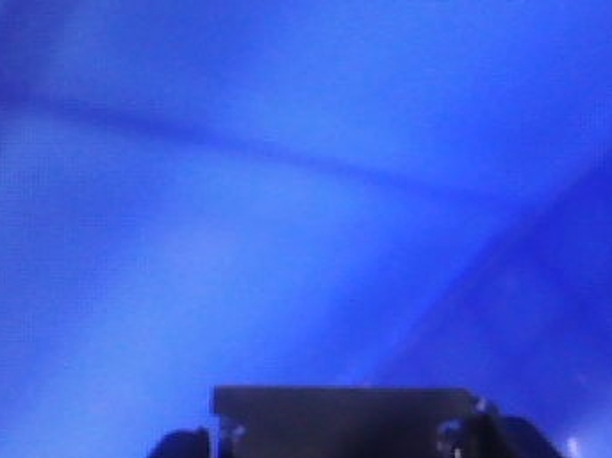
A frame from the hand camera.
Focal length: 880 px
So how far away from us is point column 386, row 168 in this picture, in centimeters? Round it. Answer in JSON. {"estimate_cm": 17}
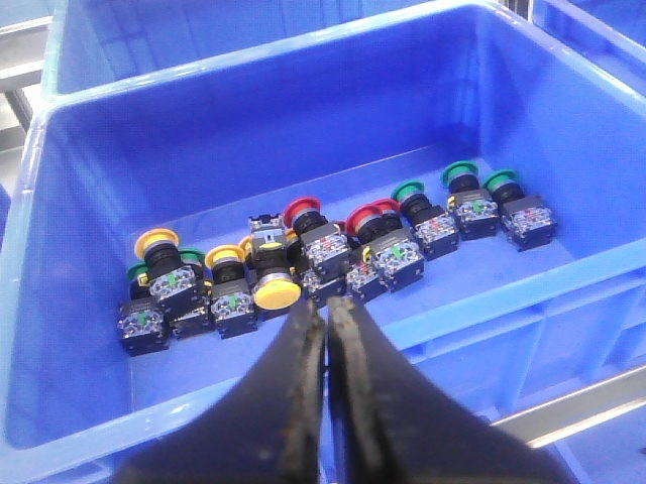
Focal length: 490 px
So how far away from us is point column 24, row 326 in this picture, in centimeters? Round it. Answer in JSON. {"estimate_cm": 27}
